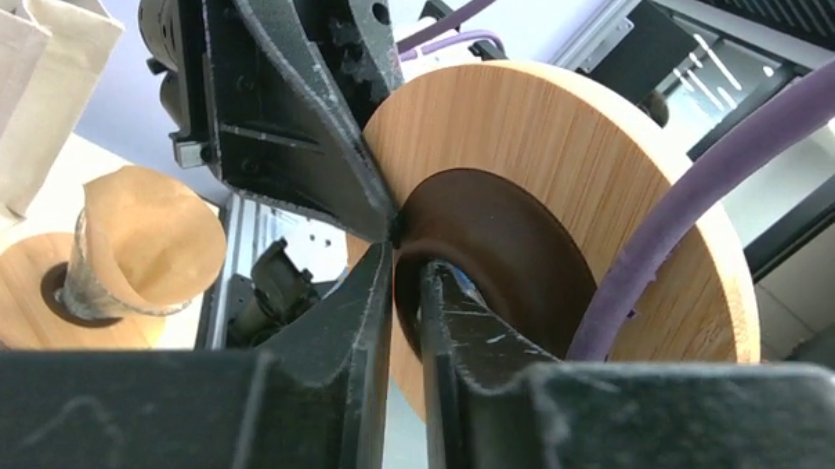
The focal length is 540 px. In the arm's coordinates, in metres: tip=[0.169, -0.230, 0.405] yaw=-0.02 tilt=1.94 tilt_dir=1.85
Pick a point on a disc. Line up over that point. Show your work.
Disc: pixel (559, 148)
Going straight down, the gripper lands at: (403, 259)
Offset right in the image ≈ 0.001 m
Offset up in the image ≈ -0.024 m (measured parallel to the ground, though from here the point appears above the landing spot)
Image right, in the arm's axes = (cos(yaw), sin(yaw)) = (cos(-0.02), sin(-0.02)) = (1.000, -0.020)
Image up, in the arm's axes = (-sin(yaw), cos(yaw)) = (0.020, 1.000)
Move = offset right × image right + offset up × image up = 0.001 × (1.000, -0.020) + (-0.024) × (0.020, 1.000) = (0.001, -0.024) m
Target = tip + move = (0.169, -0.230) + (0.001, -0.024) = (0.170, -0.254) m
Distance to move = √(0.001² + (-0.024)²) = 0.024 m
Lined up before the move (within 0.02 m)? 0.024 ≥ 0.02, so no
